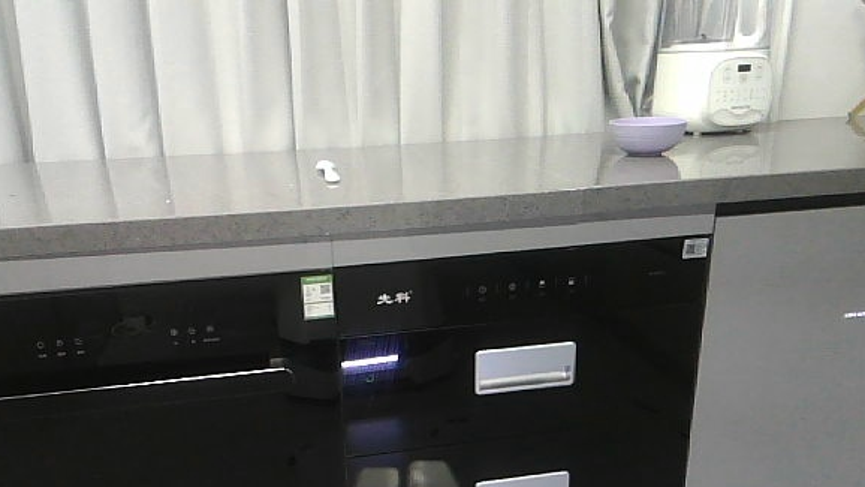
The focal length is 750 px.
Suppose the image is cut in two down the middle and only the right piece is saved. Is the white blender in the saved piece?
yes
Imagine arms parked at each side of the frame. Which arm, right or left, would need to stretch less to reach the white blender?
right
